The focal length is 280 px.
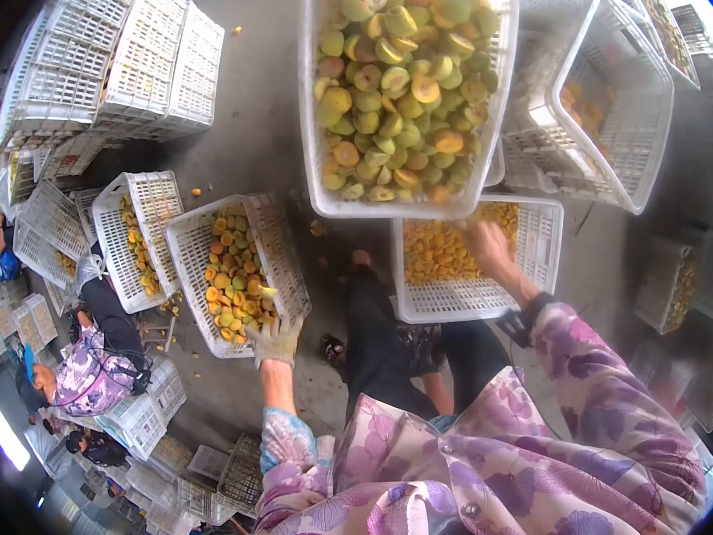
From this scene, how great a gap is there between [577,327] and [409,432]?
0.970 feet

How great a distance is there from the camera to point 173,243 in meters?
0.735

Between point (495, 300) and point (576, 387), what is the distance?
589mm

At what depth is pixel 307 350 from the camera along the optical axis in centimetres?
116.4

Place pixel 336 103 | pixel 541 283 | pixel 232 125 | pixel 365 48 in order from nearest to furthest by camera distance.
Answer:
1. pixel 365 48
2. pixel 336 103
3. pixel 541 283
4. pixel 232 125

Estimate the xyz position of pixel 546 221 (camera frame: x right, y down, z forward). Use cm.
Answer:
(58.1, -13.7, 68.9)

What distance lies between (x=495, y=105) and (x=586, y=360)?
437 mm

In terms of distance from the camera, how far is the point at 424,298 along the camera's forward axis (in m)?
0.856

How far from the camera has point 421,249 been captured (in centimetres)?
92.4

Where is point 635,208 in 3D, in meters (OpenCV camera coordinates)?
(0.559, -0.112, 0.322)

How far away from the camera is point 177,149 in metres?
0.896

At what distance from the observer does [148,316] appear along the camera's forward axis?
1.144 m

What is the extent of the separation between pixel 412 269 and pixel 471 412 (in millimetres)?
606

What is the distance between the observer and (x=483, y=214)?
2.836 ft

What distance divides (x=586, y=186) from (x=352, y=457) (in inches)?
29.05

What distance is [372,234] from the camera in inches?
40.39

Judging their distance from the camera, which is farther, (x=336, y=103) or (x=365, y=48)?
(x=336, y=103)

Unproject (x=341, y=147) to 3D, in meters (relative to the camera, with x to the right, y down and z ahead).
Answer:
(-0.033, -0.244, 0.525)

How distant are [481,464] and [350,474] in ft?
0.792

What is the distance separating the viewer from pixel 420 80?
36.7cm

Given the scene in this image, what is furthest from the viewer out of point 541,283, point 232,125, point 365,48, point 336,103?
point 232,125
